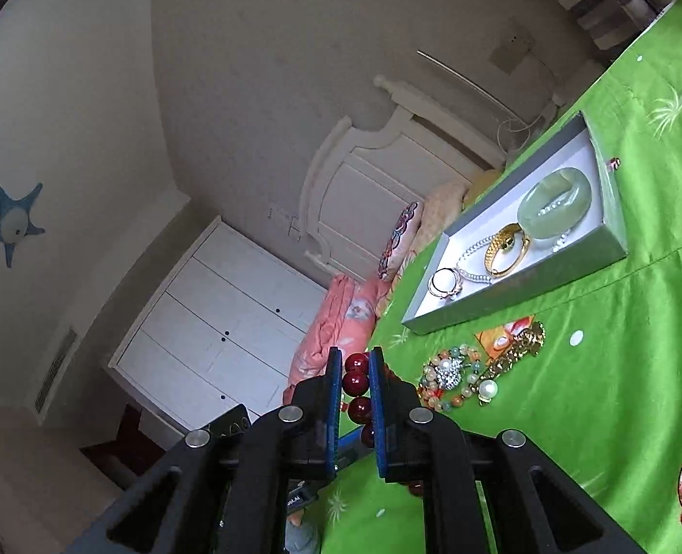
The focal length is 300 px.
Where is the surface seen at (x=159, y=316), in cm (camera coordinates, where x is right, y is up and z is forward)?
(-155.9, -32.7, 220.6)

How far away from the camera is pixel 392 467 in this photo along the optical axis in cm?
6.1

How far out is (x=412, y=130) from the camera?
1070 millimetres

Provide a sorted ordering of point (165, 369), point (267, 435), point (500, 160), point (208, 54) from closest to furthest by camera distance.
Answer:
point (267, 435) → point (500, 160) → point (208, 54) → point (165, 369)

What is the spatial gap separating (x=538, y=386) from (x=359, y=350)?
3.823 feet

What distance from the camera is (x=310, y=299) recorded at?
2.607m

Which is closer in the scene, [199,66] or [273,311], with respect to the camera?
[199,66]

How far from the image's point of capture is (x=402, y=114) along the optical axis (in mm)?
1029

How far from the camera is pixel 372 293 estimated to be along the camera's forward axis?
4.899 feet

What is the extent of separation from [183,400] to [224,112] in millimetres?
2127

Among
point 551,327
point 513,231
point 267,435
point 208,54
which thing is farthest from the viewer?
point 208,54

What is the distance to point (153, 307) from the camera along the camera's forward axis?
7.260 feet

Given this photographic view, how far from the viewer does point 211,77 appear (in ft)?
4.338

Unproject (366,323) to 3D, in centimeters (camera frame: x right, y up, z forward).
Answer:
(11.8, -21.7, 137.6)

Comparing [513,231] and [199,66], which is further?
[199,66]

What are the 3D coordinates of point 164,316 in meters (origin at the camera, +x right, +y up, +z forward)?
(-1.510, -0.327, 2.222)

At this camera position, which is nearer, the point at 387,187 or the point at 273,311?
the point at 387,187

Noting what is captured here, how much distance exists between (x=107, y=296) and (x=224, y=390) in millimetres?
1402

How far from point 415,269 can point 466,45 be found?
0.817 metres

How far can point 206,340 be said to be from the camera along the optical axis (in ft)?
7.404

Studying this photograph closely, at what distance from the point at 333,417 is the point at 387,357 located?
390 millimetres

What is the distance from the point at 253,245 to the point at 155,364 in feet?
4.525

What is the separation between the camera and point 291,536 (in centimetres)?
20.9
